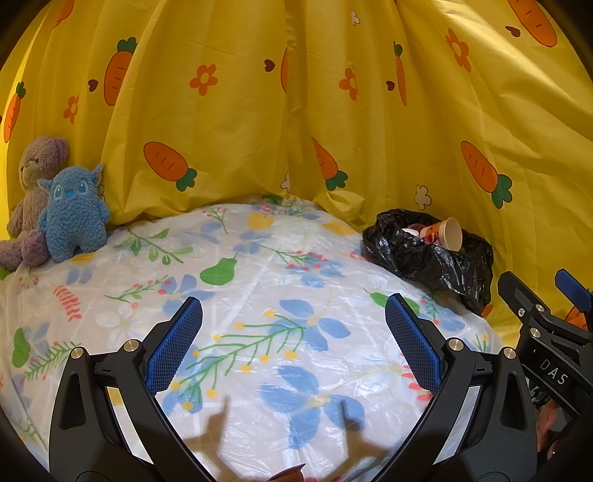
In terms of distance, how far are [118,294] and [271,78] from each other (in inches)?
20.58

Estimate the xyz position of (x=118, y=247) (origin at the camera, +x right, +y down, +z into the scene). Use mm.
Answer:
(-370, 24, 370)

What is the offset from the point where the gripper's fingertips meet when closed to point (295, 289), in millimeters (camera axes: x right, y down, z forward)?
(3, 45, 204)

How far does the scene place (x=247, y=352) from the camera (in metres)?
0.222

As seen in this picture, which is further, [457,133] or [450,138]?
[450,138]

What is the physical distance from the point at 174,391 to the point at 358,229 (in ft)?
1.869

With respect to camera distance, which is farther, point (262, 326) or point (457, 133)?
point (457, 133)

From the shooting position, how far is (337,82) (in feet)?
1.430

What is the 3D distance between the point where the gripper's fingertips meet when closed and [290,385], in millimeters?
128

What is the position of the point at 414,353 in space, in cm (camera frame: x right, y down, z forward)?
(4.8, 4.7, 7.2)

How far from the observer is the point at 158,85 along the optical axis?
379 millimetres

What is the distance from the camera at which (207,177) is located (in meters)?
0.527

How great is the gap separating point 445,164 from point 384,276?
1.047 ft

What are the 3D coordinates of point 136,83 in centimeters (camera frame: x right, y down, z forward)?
(-31.9, -31.2, 29.5)

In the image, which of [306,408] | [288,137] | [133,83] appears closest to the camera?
[306,408]

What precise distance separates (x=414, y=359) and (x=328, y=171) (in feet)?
1.798

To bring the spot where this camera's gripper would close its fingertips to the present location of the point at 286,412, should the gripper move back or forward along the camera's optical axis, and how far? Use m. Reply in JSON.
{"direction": "forward", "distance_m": 0.031}

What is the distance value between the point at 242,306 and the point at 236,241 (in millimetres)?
189

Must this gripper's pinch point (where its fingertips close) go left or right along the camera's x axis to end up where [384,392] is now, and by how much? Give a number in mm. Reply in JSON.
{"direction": "right", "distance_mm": 95}

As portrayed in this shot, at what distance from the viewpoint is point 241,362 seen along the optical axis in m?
0.209

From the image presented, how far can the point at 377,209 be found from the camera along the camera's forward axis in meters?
0.606

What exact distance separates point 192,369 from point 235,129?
0.475 meters

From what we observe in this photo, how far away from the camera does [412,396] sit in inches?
6.67

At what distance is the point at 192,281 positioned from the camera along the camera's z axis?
32.8 cm

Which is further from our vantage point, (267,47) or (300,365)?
(267,47)

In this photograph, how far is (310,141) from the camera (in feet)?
1.906

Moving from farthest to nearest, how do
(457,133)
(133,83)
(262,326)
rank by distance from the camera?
(457,133) → (133,83) → (262,326)
